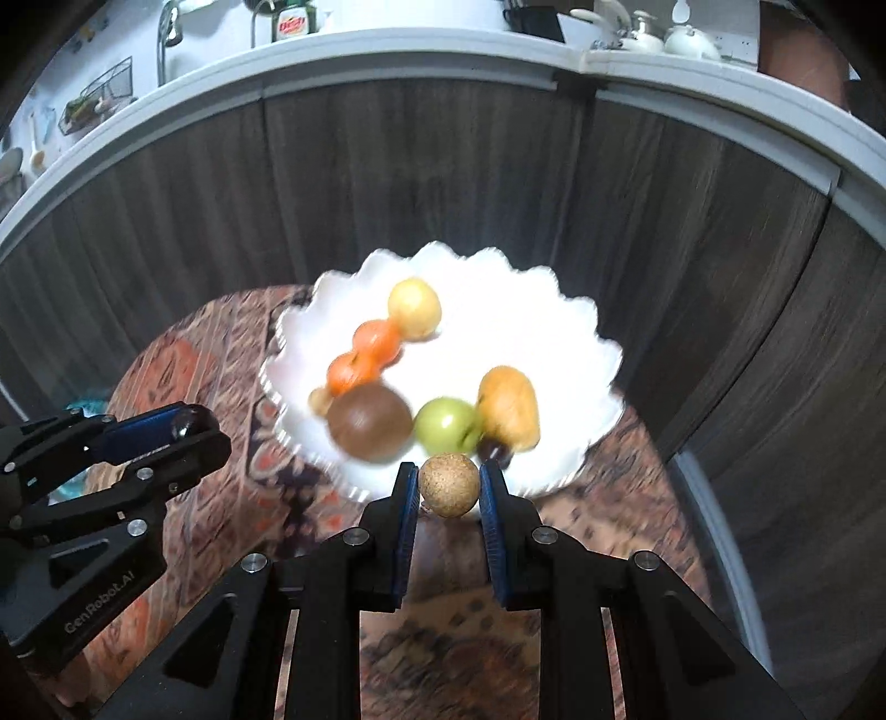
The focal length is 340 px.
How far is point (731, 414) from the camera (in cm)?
25.2
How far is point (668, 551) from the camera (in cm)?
20.4
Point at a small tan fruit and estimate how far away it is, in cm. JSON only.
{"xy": [449, 485], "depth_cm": 10.9}
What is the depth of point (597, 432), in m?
0.213
